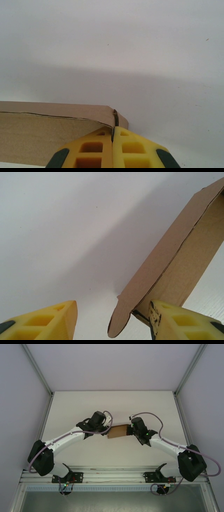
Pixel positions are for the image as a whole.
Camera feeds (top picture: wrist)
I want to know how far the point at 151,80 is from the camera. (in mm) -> 221
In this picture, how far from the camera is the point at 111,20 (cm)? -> 28.9
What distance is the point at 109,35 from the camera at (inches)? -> 10.8
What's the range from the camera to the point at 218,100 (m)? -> 0.190
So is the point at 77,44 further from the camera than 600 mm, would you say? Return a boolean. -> false
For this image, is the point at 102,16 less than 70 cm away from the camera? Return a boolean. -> true
